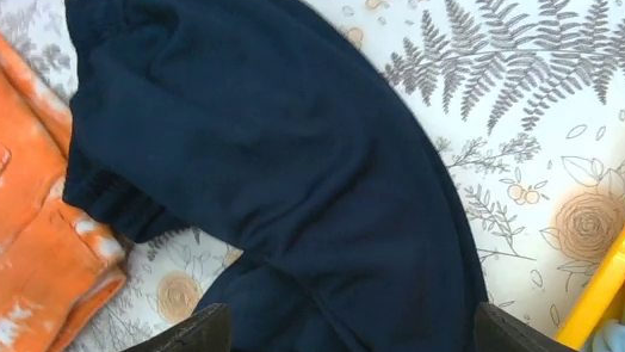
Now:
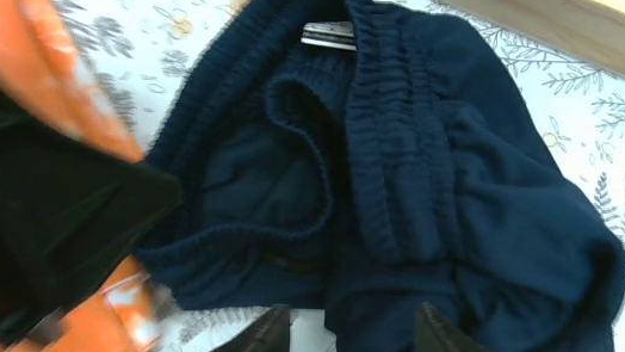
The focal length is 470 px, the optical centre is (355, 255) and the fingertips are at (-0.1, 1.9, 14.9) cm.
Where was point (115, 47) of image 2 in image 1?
[59, 63]
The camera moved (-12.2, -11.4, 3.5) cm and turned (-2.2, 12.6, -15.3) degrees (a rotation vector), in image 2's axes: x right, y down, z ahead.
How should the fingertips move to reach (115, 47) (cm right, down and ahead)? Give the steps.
In image 1: (59, 63)
Lens distortion: small
Corrected for the turn = (59, 63) rotated by (2.2, -12.6, 15.3) degrees = (-37, -96)
Shift in x = -37 - 115 = -152 px
Pixels from centre = -37 - 355 = -392 px
Depth = (focal length * move right - pixels from centre * move ahead) / shift = (470 * (-12.2) - (-392) * 3.5) / (-152) = (-5734 - (-1372)) / (-152) = -4362 / (-152) = 28.7 cm
Right of the camera ~ -14.9 cm
Down from the camera ~ -12.9 cm
Offset = (right, down, depth) - fingertips = (-14.9, -12.9, 28.7) - (-0.1, 1.9, 14.9) = (-14.8, -14.8, 13.8) cm
Between the fingers? no
